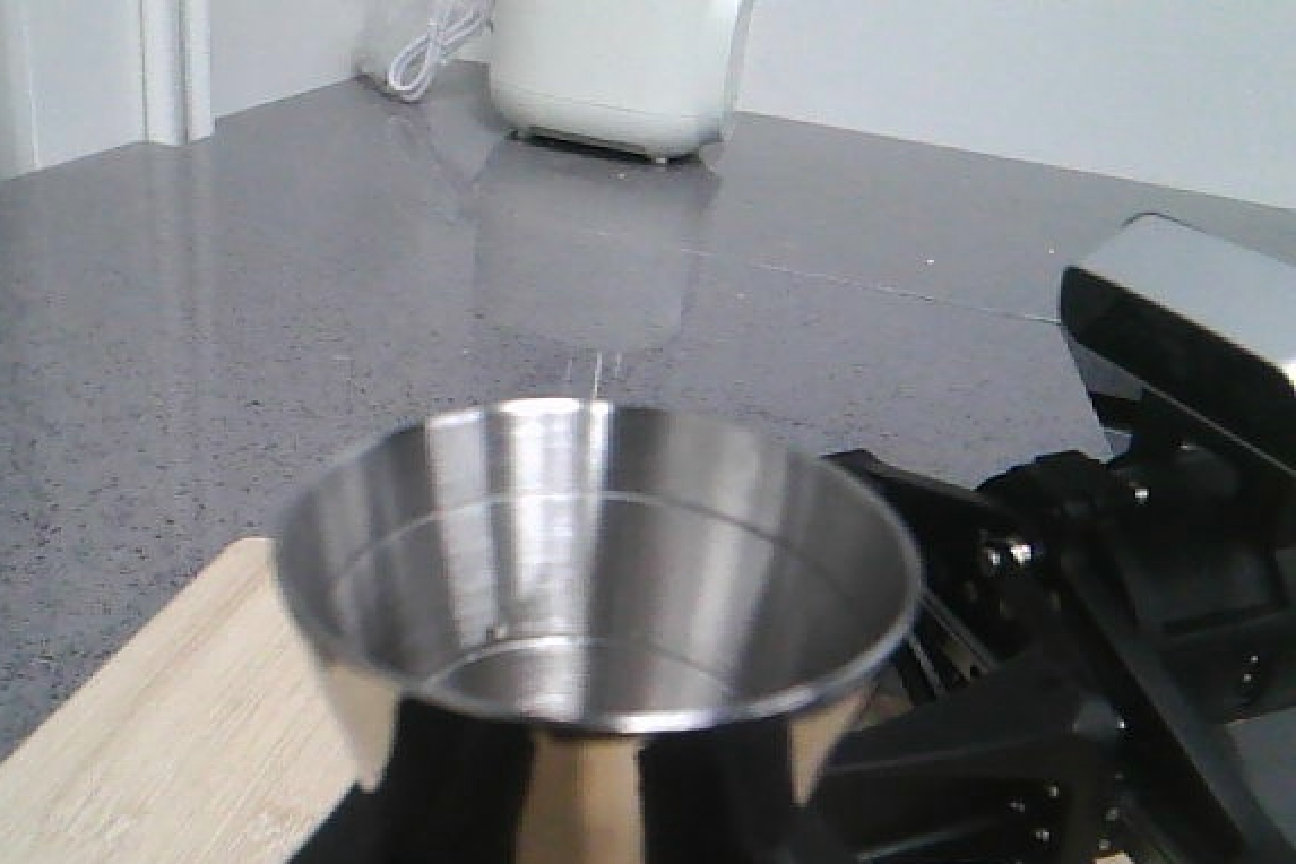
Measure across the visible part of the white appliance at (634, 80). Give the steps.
Real size ~ 20.7 cm
Endpoints: (491, 80), (738, 80)
Size in the image = 738 - 491 = 247 px
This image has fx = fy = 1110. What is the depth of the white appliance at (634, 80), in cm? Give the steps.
Depth = focal length * real size / size in the image = 1110 * 20.7 / 247 = 93.0 cm
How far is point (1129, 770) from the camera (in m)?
0.212
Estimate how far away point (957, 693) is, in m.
0.215
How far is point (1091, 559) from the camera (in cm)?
23.9
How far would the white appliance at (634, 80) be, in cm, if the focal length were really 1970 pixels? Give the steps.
Depth = focal length * real size / size in the image = 1970 * 20.7 / 247 = 165.1 cm
